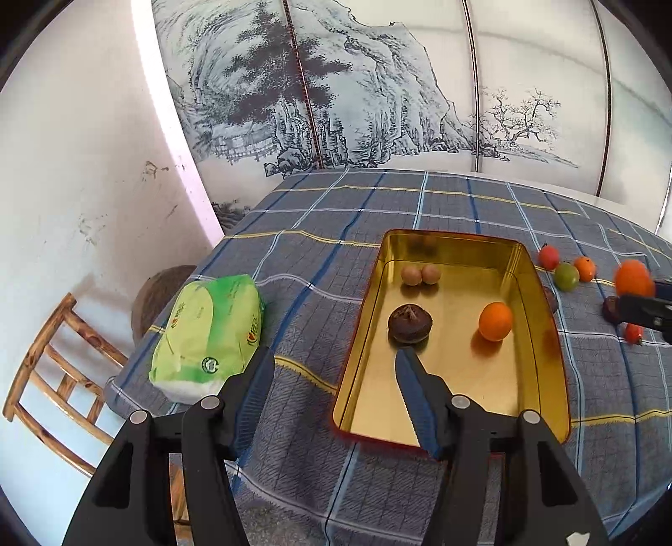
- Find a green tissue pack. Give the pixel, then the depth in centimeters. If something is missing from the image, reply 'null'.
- (209,332), 21 cm
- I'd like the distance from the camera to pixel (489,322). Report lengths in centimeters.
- 20 cm
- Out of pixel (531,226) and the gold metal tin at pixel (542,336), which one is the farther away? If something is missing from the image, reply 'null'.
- Pixel (531,226)
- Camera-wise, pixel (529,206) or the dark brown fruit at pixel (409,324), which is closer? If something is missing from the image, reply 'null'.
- The dark brown fruit at pixel (409,324)
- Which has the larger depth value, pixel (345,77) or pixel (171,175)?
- Pixel (171,175)
